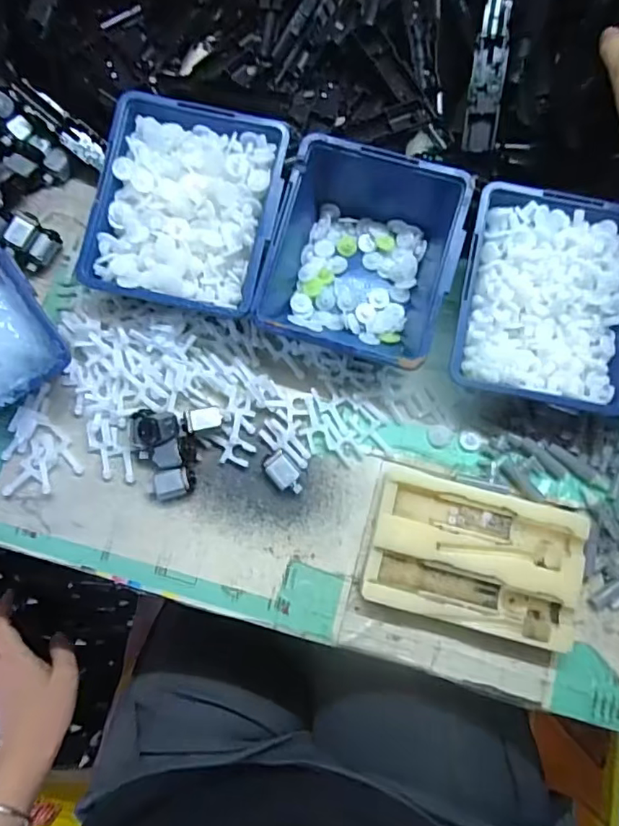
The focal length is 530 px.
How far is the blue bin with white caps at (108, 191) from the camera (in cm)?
38.2
